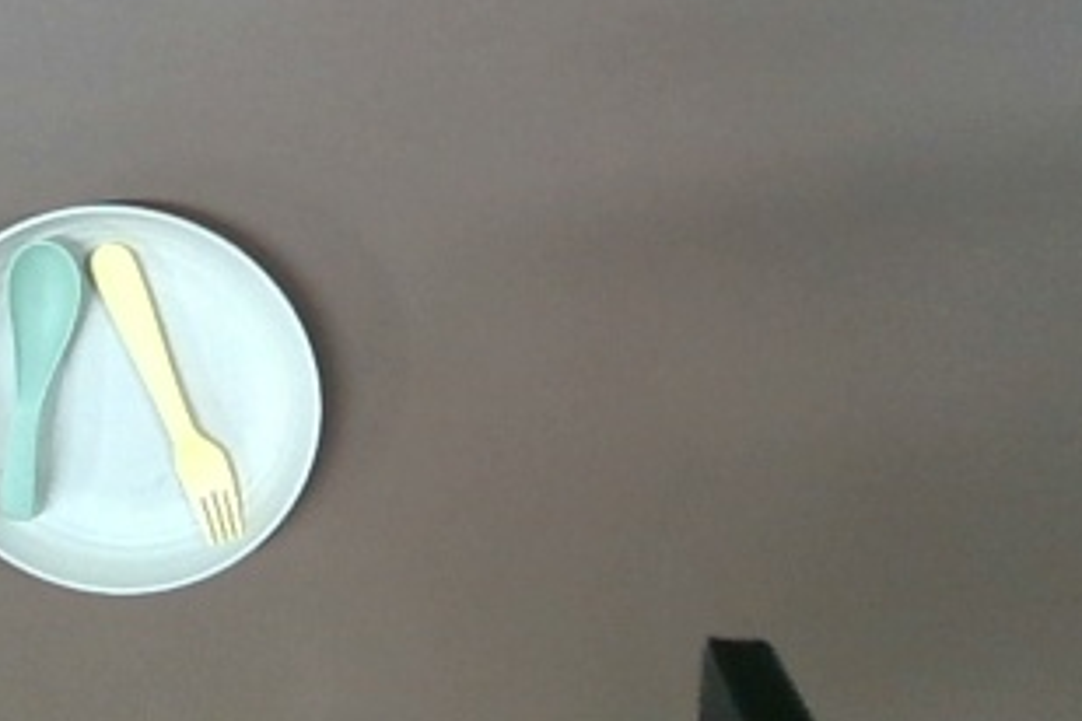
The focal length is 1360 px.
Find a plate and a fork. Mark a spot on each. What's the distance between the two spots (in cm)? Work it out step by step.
Plate: at (110, 530), depth ≈ 69.0 cm
Fork: at (204, 467), depth ≈ 67.8 cm
Difference across the image ≈ 6.1 cm
Depth difference = 69.0 - 67.8 = 1.2 cm
Distance = √(difference across the image² + depth difference²) = √(6.1² + 1.2²) = 6.2 cm
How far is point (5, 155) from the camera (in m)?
0.65
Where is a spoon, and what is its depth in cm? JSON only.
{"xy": [40, 278], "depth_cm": 64.8}
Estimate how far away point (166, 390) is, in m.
0.67
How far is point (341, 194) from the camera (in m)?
0.66
